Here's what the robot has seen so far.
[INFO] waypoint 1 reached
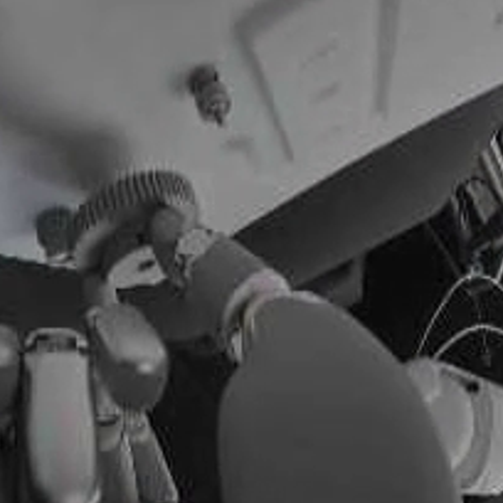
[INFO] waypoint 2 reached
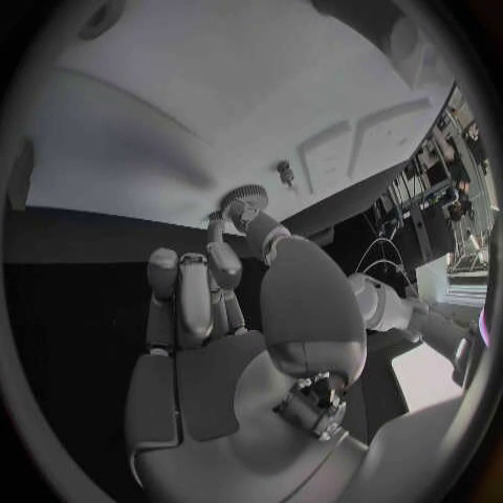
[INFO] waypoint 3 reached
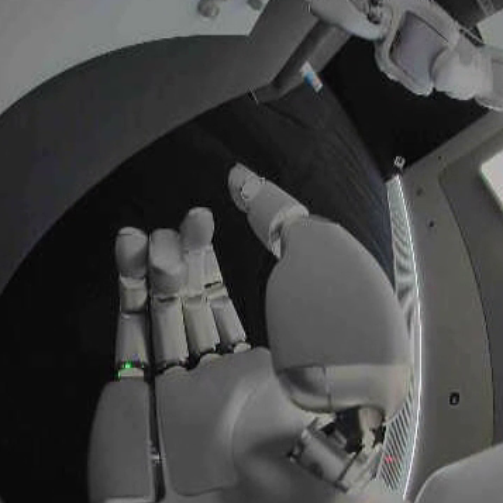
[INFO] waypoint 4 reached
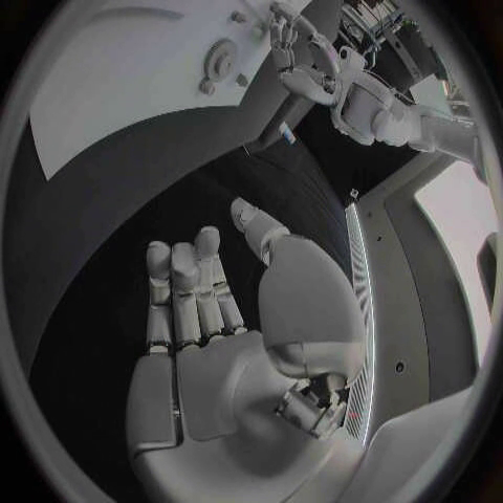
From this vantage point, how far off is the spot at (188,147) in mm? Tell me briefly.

Estimated at 287 millimetres.

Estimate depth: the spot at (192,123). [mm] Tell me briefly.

The camera is 230 millimetres from the spot at (192,123).

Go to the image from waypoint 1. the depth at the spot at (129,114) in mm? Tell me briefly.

The camera is 134 millimetres from the spot at (129,114).

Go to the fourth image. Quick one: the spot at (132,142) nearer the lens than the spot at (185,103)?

yes

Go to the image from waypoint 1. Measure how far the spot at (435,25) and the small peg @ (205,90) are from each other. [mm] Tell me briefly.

About 127 millimetres.

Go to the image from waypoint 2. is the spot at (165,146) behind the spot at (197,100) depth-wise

yes

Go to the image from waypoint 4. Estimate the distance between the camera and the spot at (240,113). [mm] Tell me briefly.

It's roughly 363 millimetres from the lens.

